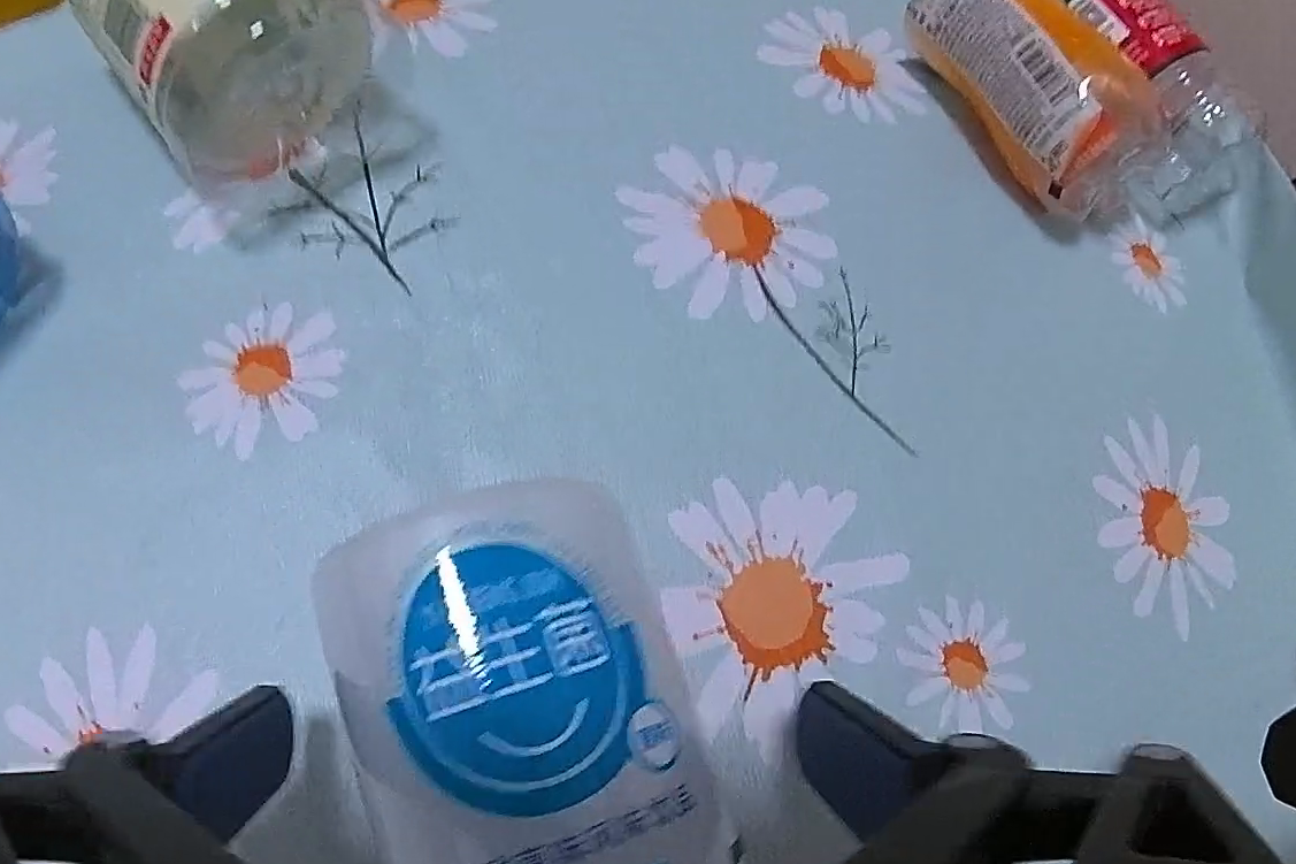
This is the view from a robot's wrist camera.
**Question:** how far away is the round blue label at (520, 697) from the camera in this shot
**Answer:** 11.8 cm

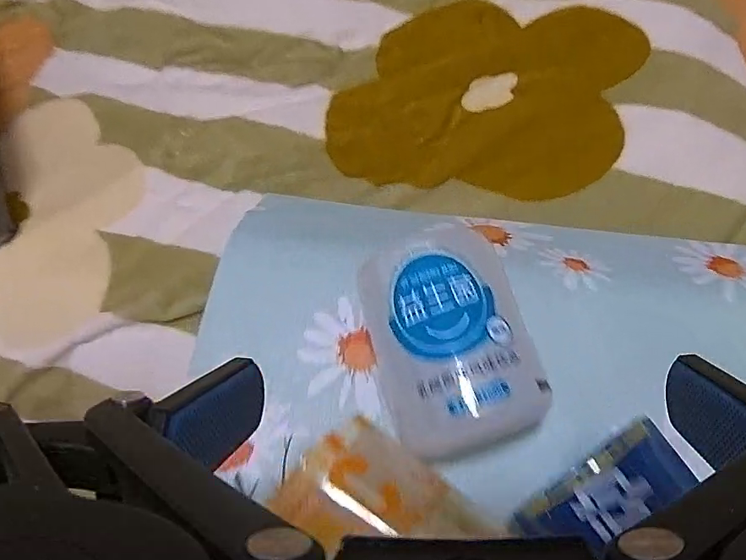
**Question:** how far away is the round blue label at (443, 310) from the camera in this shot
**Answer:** 22.0 cm

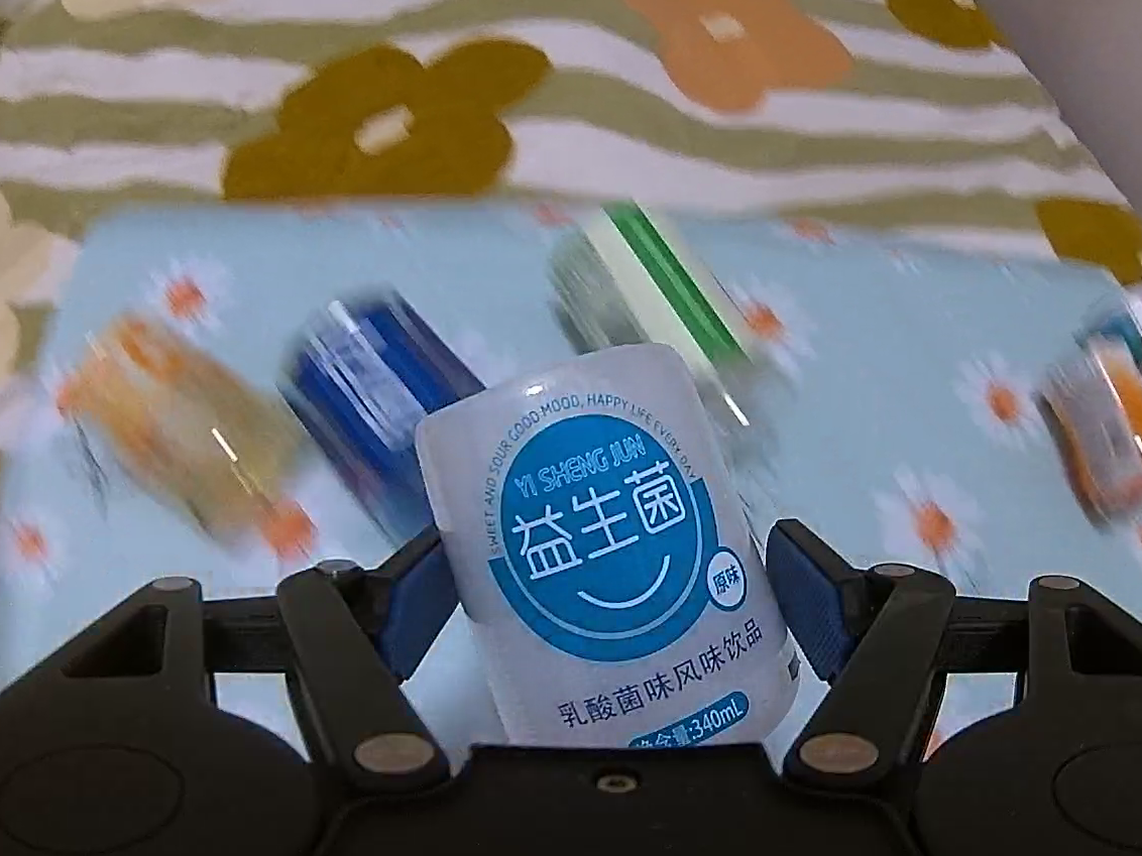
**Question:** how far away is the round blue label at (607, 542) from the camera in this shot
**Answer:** 11.9 cm

